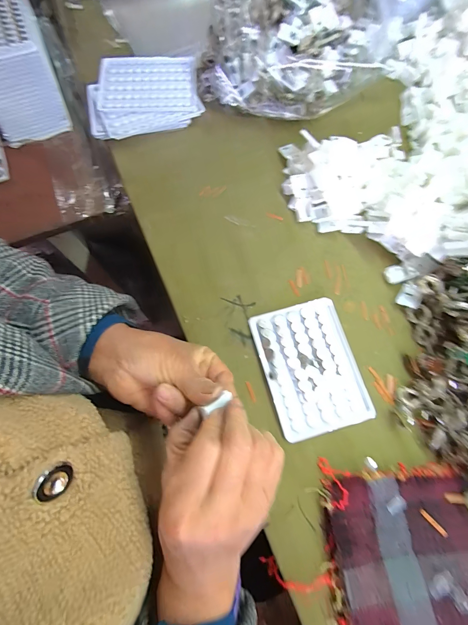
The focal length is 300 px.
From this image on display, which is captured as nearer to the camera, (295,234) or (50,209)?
(295,234)

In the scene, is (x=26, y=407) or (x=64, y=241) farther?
(x=64, y=241)

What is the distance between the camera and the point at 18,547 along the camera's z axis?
0.172 meters

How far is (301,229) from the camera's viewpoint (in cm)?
36.7

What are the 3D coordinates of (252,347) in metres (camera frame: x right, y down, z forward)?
(0.020, 0.036, 0.324)

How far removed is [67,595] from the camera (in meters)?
0.177

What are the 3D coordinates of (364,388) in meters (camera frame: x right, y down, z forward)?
(0.136, 0.077, 0.312)

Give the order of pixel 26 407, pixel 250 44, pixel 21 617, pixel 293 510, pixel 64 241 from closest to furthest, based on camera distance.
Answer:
pixel 21 617 → pixel 26 407 → pixel 293 510 → pixel 250 44 → pixel 64 241

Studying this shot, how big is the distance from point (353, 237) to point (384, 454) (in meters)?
0.239

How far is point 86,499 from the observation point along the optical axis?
0.198m

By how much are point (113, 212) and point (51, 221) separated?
0.283 feet

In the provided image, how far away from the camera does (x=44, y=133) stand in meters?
0.440

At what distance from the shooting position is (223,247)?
35.7cm

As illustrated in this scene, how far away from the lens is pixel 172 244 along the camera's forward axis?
0.359 m

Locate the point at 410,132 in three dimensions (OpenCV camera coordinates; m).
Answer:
(0.242, -0.249, 0.403)

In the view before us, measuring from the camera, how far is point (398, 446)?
0.984ft

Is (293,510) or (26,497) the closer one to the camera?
(26,497)

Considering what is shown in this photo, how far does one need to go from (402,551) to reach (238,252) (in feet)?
1.063

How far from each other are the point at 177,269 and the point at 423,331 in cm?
28.4

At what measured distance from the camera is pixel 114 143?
1.265 feet

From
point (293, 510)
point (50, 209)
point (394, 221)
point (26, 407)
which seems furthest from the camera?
point (50, 209)

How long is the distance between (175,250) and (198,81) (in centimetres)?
26.0

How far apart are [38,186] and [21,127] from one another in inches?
3.34
